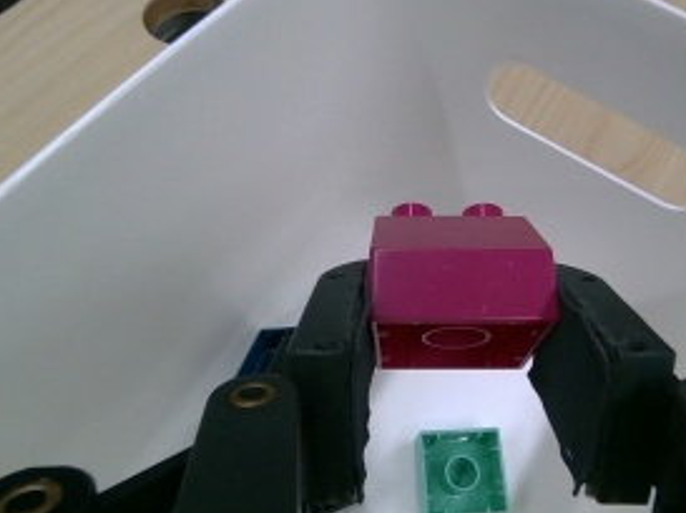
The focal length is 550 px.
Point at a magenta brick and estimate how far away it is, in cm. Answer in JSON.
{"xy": [458, 282], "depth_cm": 9.3}
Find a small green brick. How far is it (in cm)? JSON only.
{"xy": [461, 471], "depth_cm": 21.1}
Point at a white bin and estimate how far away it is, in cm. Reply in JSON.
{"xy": [131, 194], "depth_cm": 13.5}
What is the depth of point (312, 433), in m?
0.075
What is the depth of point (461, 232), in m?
0.100
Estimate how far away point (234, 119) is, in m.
0.154
